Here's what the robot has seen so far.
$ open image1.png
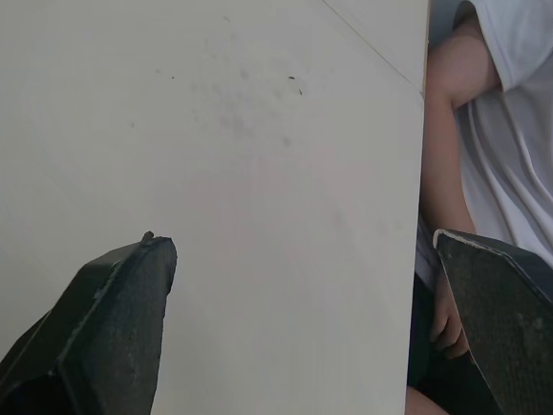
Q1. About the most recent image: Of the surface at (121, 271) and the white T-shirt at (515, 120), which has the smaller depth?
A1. The surface at (121, 271).

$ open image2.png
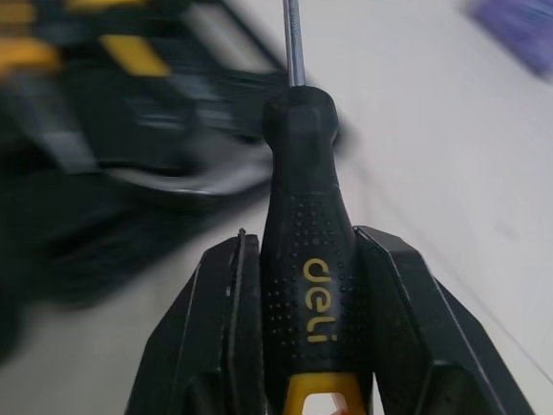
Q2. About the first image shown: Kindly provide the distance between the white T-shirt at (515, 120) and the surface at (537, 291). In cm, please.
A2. 60.3 centimetres.

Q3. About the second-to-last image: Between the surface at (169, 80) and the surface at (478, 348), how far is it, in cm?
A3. 18.4 centimetres.

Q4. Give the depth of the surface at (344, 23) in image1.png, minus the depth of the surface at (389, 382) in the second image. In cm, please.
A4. 27.2 centimetres.

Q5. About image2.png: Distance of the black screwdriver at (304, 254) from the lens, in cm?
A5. 7.8 centimetres.

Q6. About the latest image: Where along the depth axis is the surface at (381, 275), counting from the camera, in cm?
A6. 7.2 centimetres.

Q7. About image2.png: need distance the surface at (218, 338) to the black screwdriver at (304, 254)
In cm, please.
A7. 2.7 centimetres.

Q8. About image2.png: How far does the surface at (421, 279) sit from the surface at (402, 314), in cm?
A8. 0.8 centimetres.

